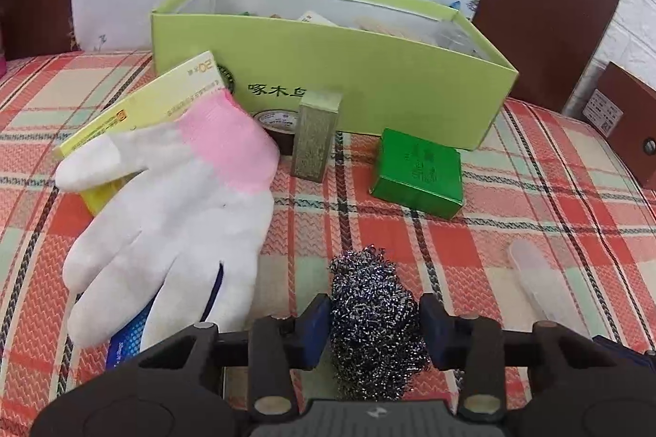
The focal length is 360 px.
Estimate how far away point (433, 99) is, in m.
0.26
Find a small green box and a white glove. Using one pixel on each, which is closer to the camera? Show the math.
Small green box: pixel (417, 173), depth ≈ 23.9 cm
White glove: pixel (176, 216), depth ≈ 15.4 cm
Comparison: 15.4 < 23.9
Closer: white glove
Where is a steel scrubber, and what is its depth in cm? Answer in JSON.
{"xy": [375, 322], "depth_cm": 13.1}
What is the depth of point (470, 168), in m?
0.30
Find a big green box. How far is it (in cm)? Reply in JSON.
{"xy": [334, 68], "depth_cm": 23.0}
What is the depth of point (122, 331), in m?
0.12
